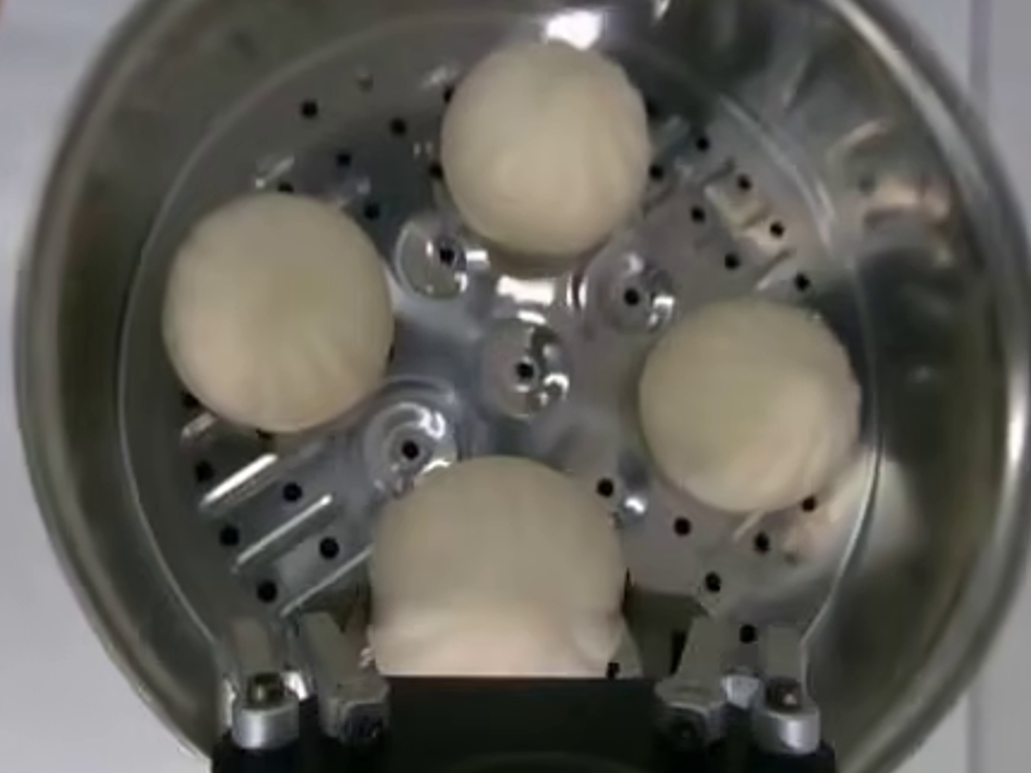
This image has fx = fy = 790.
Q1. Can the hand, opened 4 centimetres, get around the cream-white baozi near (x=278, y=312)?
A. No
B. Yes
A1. A

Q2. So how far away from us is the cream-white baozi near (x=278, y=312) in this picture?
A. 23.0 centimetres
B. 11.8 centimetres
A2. A

